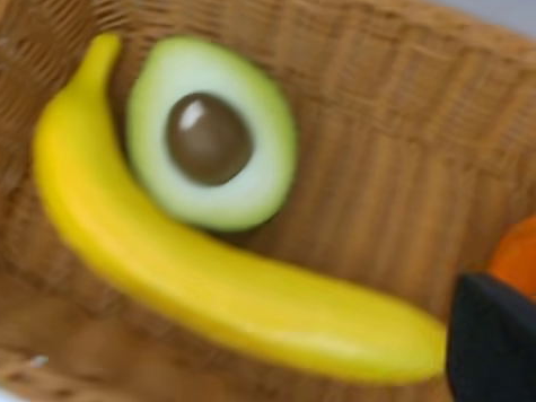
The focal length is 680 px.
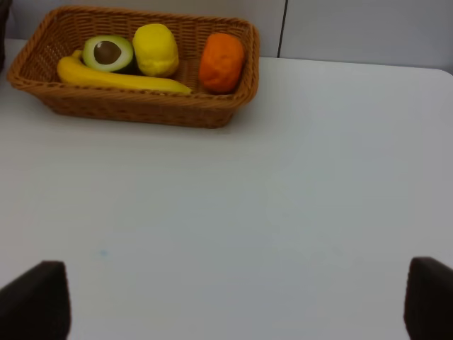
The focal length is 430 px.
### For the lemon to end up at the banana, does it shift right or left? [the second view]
Left.

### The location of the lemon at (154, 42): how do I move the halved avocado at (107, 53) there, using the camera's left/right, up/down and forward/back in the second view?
Right by 62 mm, then up by 12 mm, then back by 8 mm.

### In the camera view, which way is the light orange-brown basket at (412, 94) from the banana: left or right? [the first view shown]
Right.

